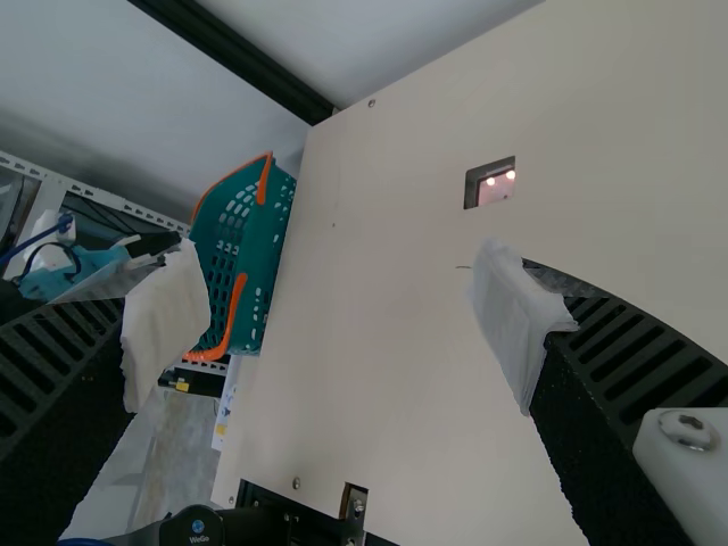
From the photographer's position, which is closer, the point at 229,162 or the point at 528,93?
the point at 528,93

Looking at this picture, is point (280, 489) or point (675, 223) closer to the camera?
point (675, 223)

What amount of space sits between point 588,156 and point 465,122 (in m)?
0.169

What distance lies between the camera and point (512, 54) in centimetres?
51.8

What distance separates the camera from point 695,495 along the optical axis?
53 millimetres

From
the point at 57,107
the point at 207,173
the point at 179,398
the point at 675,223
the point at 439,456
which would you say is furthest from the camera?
the point at 179,398

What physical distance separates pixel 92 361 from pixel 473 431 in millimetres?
393

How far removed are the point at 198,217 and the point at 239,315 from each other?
11.98 inches

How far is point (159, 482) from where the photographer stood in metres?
2.396

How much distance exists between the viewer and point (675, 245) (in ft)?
1.119

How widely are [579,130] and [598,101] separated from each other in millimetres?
31

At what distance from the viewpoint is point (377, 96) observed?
0.691 metres

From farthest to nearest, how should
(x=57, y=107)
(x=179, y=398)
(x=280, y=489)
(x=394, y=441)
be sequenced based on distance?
1. (x=179, y=398)
2. (x=57, y=107)
3. (x=280, y=489)
4. (x=394, y=441)

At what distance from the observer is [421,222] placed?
54.2 cm

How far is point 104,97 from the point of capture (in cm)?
90.6

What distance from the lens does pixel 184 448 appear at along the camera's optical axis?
7.531 ft

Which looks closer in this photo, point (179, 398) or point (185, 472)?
point (185, 472)

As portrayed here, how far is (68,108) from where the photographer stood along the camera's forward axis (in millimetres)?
967

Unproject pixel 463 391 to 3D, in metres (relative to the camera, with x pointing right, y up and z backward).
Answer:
(0.096, -0.116, -0.434)

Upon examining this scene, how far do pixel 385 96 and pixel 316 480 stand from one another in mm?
544

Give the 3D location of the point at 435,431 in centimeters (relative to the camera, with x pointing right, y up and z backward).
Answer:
(7.0, -15.8, -44.3)

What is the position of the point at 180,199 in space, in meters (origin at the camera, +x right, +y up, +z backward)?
(-0.551, 0.217, -1.329)

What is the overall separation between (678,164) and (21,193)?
1288mm
